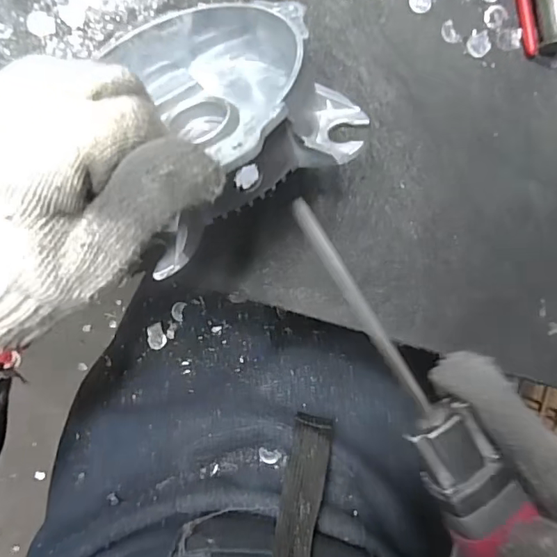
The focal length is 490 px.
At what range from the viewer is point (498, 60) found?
31.6cm

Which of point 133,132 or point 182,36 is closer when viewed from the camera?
point 133,132

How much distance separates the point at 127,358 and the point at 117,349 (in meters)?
0.012

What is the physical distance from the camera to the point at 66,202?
183mm

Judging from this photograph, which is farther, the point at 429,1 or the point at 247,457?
the point at 247,457

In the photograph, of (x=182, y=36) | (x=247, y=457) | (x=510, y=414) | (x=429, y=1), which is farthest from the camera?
(x=247, y=457)

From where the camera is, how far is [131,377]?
385mm

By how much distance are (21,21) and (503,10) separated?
0.310 meters

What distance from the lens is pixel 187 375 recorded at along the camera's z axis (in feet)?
1.238

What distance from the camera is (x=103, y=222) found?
18.9 cm

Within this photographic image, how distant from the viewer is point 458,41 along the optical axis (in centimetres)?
31.4

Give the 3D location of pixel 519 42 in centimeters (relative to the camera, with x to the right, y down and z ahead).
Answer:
(15.9, -15.6, 31.4)

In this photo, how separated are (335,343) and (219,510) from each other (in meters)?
0.146

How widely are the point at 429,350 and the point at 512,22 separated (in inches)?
8.74

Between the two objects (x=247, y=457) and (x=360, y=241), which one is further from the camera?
(x=247, y=457)

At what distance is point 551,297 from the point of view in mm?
319

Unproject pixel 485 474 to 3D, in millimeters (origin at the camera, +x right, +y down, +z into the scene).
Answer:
(73, 68, 176)

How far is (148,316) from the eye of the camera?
0.391 meters

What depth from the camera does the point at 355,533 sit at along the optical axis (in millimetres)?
322

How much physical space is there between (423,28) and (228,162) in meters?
0.207

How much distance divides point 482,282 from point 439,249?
0.035 meters

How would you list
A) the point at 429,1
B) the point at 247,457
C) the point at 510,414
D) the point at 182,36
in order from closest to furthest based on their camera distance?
1. the point at 510,414
2. the point at 182,36
3. the point at 429,1
4. the point at 247,457

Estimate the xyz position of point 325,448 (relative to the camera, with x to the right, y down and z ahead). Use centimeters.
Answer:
(3.0, 10.7, 32.0)
